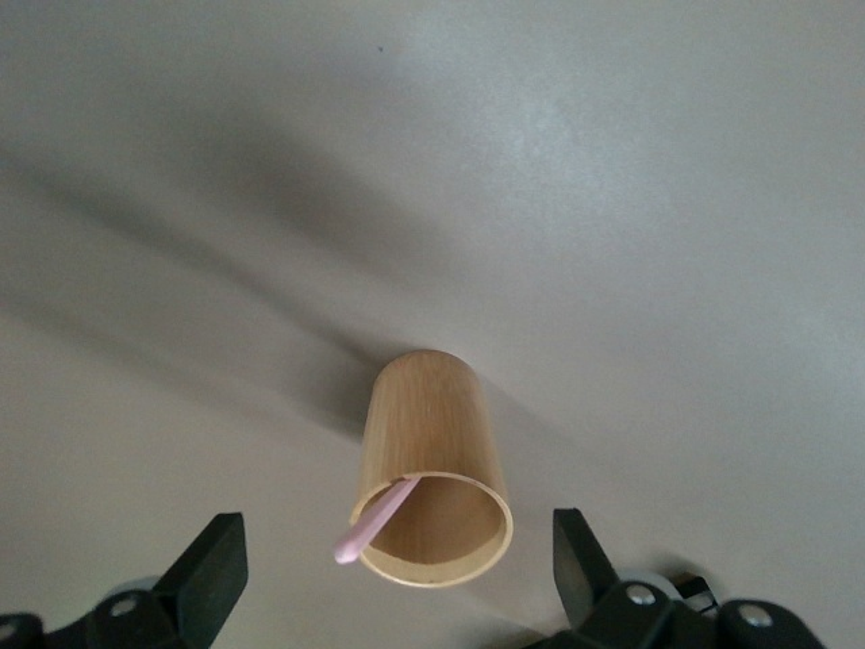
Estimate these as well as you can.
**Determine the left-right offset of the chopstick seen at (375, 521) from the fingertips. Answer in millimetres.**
11 mm to the left, approximately.

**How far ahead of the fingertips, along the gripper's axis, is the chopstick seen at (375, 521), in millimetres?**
Close to 28 mm.

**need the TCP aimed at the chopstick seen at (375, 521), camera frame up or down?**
Go down.

